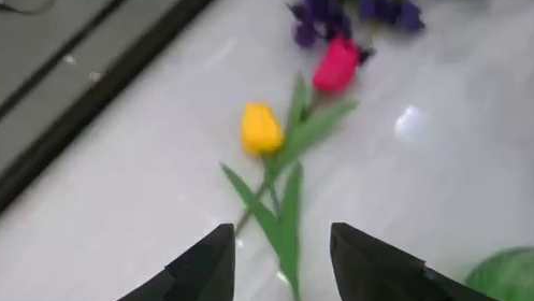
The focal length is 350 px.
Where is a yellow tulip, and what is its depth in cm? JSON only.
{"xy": [262, 128], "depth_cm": 28.5}
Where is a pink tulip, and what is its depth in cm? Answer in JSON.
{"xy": [337, 65], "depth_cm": 28.9}
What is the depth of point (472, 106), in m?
0.293
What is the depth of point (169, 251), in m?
0.286
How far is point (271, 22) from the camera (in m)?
0.352
